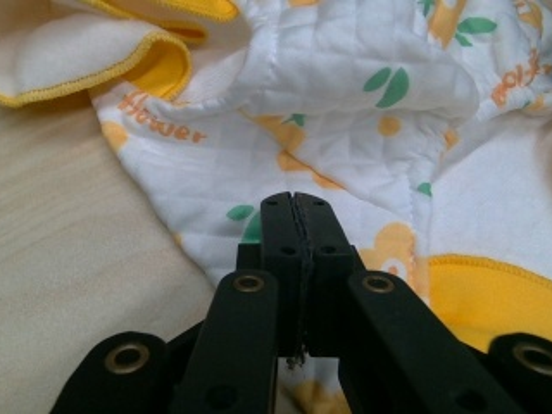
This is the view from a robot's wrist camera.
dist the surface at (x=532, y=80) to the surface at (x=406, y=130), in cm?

7.1

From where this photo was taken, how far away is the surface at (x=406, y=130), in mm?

108

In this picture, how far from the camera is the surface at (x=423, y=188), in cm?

10.3

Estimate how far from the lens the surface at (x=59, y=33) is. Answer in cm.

11.9

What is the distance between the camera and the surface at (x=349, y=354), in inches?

2.9

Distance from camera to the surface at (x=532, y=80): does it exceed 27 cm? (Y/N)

N.

